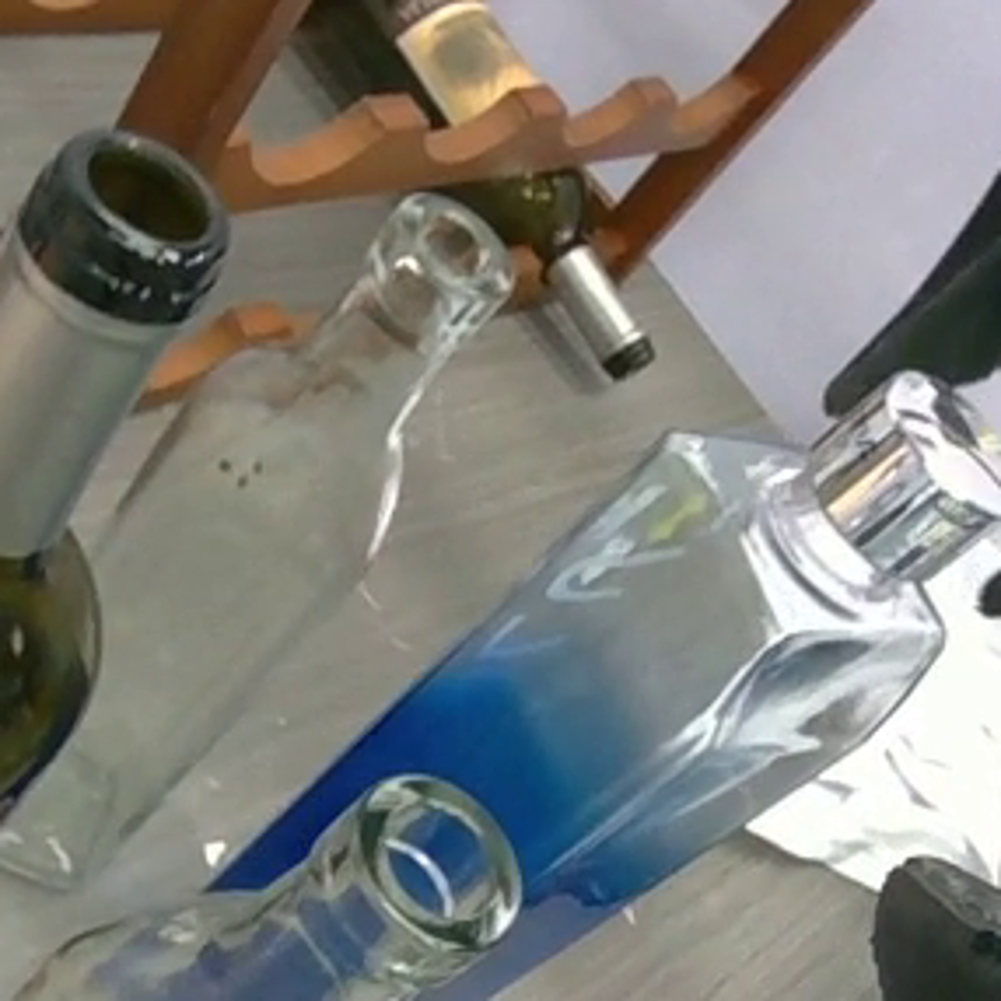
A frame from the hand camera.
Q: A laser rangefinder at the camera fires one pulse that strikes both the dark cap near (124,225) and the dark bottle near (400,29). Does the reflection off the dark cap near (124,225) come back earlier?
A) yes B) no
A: A)
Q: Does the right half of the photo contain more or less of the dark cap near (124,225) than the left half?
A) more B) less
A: B)
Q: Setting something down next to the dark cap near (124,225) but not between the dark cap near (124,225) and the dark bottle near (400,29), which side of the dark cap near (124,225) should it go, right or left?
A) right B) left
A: B)
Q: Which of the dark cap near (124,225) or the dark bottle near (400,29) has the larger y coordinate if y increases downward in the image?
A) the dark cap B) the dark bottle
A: A)
